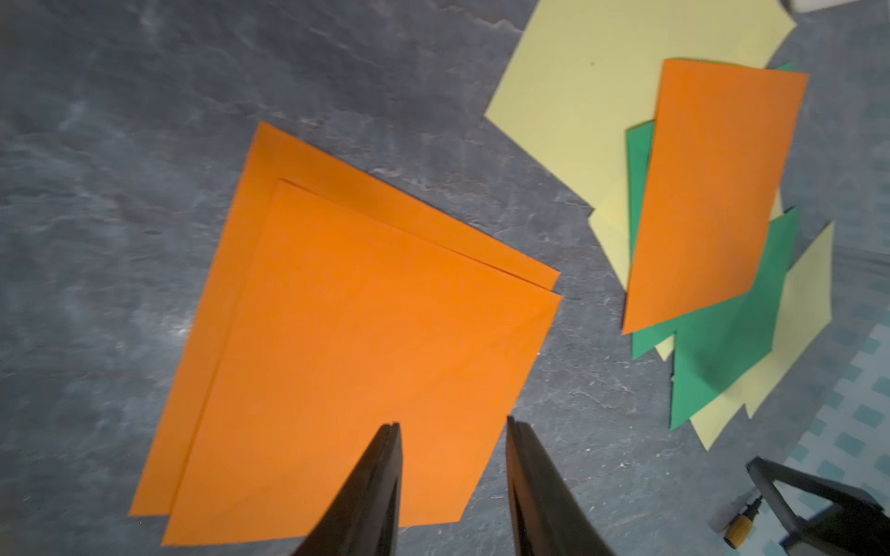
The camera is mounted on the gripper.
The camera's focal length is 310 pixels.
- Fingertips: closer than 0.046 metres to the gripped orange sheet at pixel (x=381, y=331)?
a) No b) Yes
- a)
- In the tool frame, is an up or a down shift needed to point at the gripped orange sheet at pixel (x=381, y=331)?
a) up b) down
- b)
